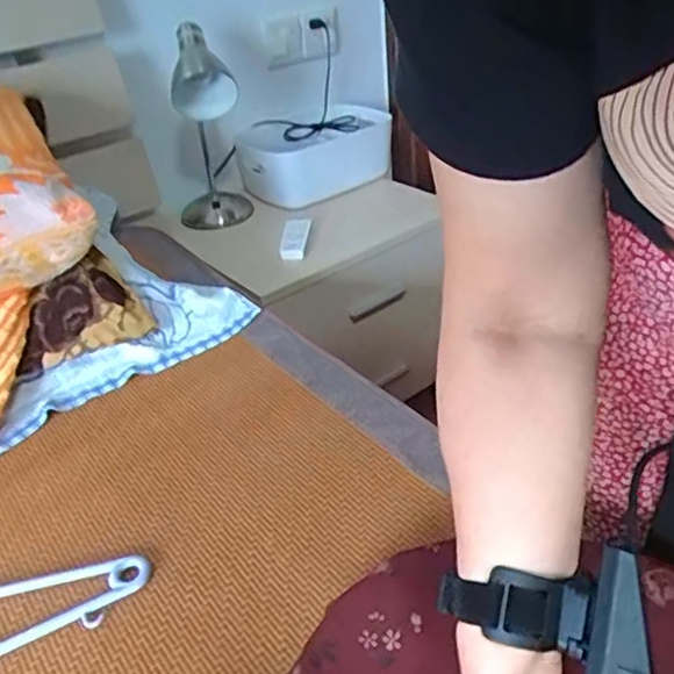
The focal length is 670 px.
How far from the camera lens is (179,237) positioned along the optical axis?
1264 millimetres

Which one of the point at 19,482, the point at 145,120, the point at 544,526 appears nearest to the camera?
the point at 544,526

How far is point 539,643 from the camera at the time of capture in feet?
1.094

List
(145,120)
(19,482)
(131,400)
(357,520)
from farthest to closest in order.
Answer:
(145,120) > (131,400) > (19,482) > (357,520)

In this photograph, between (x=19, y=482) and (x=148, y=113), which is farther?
(x=148, y=113)

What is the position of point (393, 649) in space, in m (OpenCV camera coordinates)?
(0.039, 0.214, 0.463)

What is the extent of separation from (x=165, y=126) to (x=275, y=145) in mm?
233

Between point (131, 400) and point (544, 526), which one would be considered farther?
point (131, 400)

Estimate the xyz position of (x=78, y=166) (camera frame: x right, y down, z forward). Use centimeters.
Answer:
(-37.8, -24.9, 98.6)

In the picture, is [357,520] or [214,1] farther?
[214,1]

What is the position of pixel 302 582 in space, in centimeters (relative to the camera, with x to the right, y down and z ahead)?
(-2.8, 19.9, 54.7)

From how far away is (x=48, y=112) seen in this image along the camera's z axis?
3.532 feet

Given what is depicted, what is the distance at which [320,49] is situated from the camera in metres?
1.352

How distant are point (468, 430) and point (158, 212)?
967 mm

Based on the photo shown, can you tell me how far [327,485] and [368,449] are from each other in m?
0.057

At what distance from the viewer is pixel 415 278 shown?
1226mm

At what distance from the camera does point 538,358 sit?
351mm

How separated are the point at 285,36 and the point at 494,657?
4.066 ft

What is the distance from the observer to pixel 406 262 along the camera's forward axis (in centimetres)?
120.2

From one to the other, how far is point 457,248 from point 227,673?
14.00 inches

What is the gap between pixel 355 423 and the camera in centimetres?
68.2

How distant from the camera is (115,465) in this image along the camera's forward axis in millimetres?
683

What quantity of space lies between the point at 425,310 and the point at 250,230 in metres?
0.369
